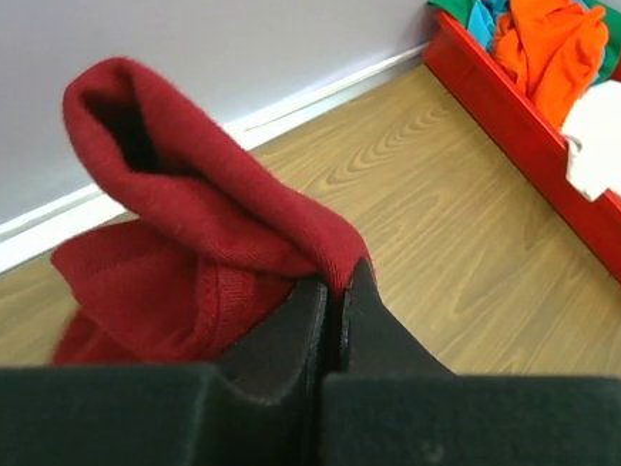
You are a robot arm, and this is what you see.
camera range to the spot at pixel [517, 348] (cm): 53
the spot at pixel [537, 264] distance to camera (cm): 59
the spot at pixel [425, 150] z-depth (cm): 60
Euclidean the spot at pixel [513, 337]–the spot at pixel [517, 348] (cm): 1
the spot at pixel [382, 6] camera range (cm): 53
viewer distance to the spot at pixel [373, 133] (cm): 58
